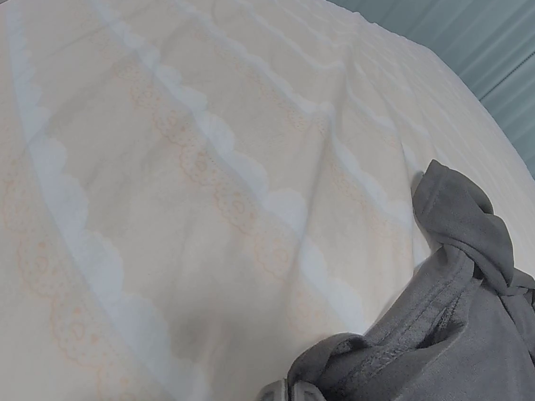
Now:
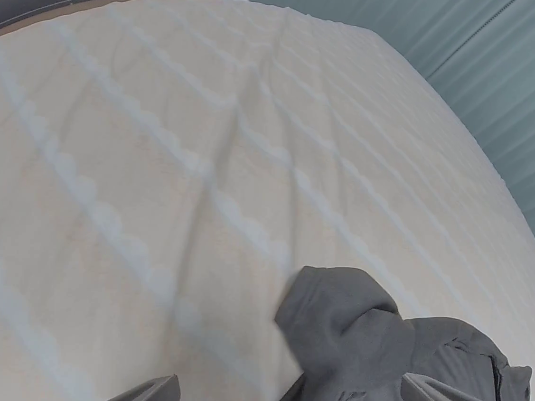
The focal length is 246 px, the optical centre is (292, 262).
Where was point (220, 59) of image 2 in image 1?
[314, 35]
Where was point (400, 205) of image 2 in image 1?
hidden
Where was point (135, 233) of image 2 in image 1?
[249, 153]
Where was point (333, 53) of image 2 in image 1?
[405, 58]
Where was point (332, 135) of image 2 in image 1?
[422, 123]
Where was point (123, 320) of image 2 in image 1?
[227, 247]
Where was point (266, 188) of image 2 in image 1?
[378, 150]
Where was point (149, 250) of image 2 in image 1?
[266, 174]
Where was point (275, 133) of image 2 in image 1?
[376, 106]
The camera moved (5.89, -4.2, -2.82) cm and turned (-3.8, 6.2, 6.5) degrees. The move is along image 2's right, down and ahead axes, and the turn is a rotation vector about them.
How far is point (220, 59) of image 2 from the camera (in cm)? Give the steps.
In image 1: (314, 35)
Lens distortion: too large to triangulate
Depth ≈ 24.1 cm
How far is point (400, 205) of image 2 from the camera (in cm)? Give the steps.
In image 1: hidden, so can't triangulate
Depth ≈ 29.7 cm
